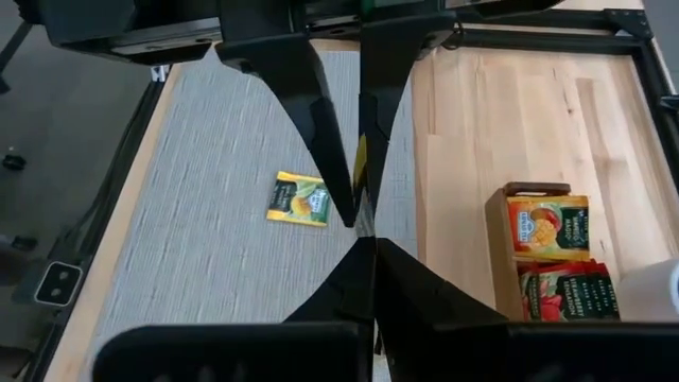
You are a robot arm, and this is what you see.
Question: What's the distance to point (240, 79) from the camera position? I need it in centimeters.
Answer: 52.7 centimeters

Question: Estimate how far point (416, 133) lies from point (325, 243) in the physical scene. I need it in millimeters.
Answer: 201 millimeters

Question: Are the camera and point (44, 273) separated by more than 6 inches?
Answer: yes

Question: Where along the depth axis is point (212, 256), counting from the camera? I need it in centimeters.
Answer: 40.8 centimeters

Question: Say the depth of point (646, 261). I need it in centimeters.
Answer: 39.8 centimeters

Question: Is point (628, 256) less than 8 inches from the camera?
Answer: no

